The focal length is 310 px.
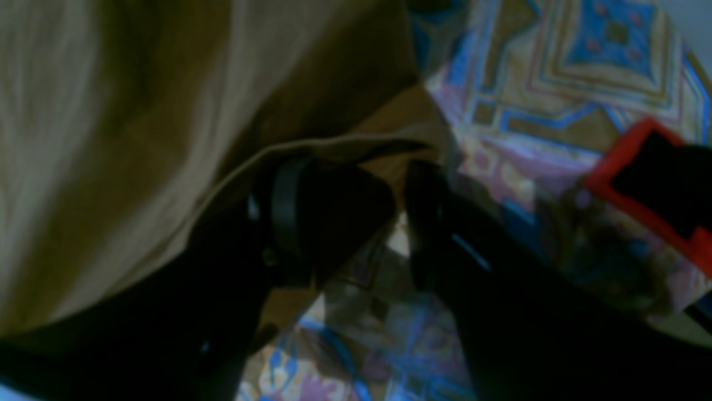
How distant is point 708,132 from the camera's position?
93mm

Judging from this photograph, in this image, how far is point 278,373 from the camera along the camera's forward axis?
113mm

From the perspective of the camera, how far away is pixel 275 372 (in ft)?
0.372
